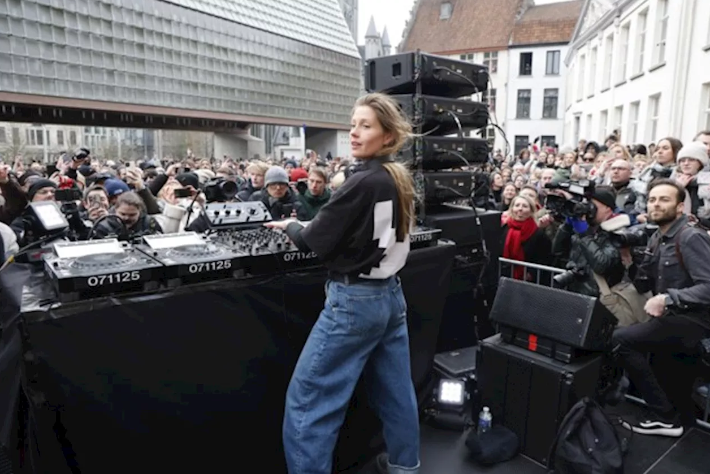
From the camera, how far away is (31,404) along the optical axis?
1.75 meters

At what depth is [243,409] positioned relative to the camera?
2.30m

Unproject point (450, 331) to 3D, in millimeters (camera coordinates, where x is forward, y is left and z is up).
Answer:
(3960, -733, -720)

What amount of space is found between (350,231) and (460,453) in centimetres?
167

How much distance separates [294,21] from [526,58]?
17.8m

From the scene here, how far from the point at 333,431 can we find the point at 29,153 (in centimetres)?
5879

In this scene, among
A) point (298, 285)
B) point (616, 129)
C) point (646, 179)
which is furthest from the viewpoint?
point (616, 129)

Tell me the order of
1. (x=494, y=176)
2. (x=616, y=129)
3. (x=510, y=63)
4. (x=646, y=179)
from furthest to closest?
1. (x=510, y=63)
2. (x=616, y=129)
3. (x=494, y=176)
4. (x=646, y=179)

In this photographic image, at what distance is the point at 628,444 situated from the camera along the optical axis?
3116mm

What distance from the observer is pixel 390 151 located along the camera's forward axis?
2.18 metres

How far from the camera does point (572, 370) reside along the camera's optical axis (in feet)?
9.11

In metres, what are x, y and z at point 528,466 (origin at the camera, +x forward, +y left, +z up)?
(2.86, -0.96, -1.27)

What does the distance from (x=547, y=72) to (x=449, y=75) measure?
121 feet

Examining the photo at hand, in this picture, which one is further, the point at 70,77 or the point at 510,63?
the point at 510,63

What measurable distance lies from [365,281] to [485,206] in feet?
13.8

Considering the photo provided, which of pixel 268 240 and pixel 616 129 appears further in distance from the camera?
pixel 616 129

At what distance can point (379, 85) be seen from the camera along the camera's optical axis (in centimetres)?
389

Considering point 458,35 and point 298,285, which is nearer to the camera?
point 298,285

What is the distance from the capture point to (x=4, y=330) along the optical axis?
1.99 meters

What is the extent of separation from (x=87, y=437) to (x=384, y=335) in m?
1.21

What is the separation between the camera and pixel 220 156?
35.0 m

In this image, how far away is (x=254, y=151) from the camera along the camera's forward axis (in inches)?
1458

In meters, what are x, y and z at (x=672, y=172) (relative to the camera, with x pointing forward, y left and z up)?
(5.01, -3.09, 0.63)
